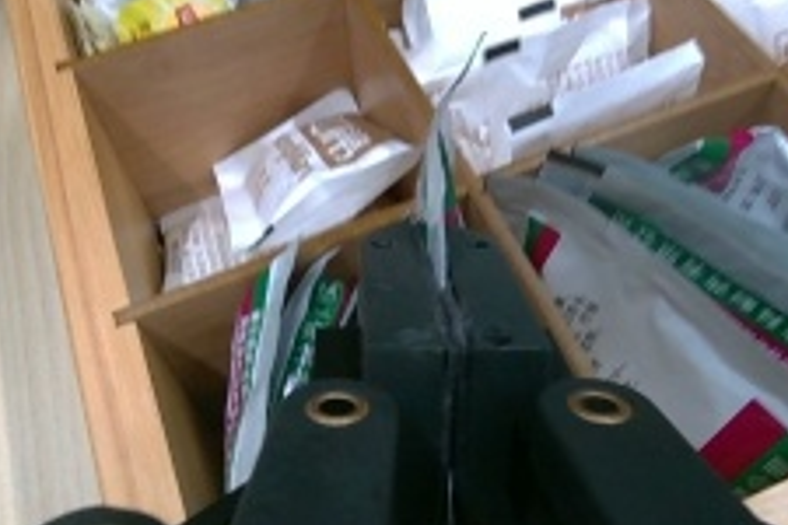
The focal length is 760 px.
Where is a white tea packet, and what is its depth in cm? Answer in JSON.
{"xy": [313, 173], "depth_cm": 17.1}
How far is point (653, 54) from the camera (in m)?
0.189
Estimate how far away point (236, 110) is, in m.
0.204
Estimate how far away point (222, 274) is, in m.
0.140
